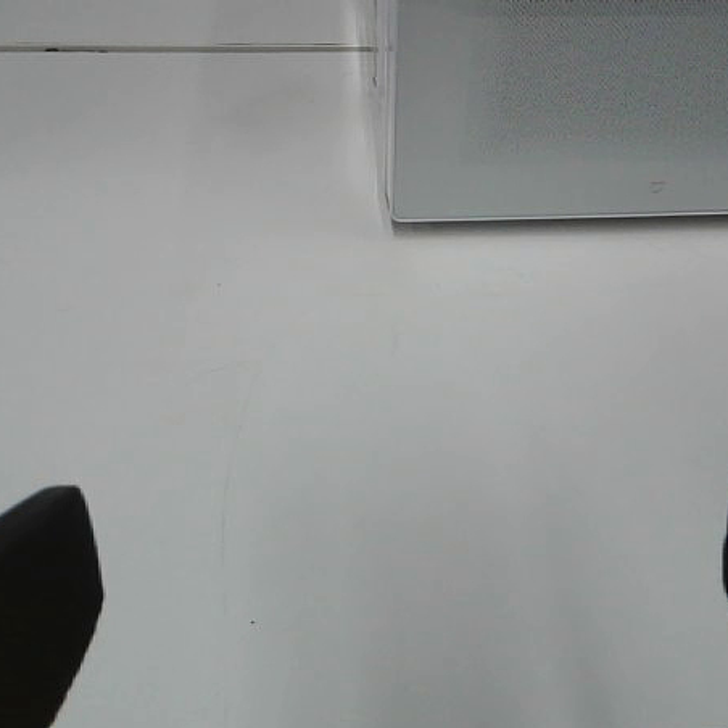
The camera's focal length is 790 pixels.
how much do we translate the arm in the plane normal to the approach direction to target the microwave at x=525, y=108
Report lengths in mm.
The end effector points straight at the microwave after shifting 71 millimeters to the right and 39 millimeters up.
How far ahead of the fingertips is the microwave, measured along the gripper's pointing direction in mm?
The gripper's remaining advance to be level with the microwave is 388 millimeters.
